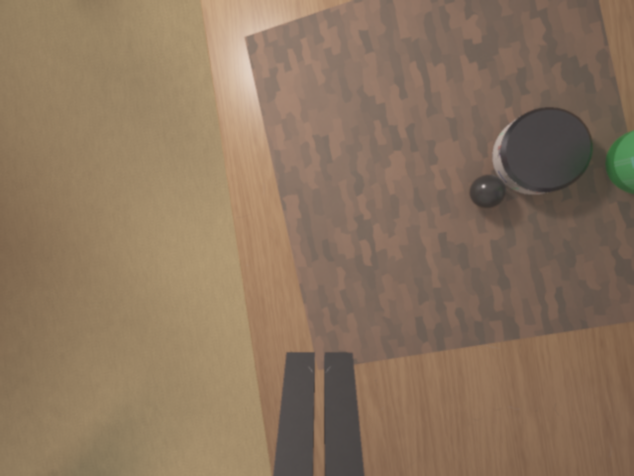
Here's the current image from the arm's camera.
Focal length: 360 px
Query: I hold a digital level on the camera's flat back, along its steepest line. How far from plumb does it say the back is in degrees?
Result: 80°
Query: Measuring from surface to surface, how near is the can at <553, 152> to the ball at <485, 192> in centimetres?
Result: 0.4 cm
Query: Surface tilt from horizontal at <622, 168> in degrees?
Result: 90°
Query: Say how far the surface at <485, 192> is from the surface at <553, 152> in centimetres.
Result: 7.3 cm
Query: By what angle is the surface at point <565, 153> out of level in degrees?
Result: 0°
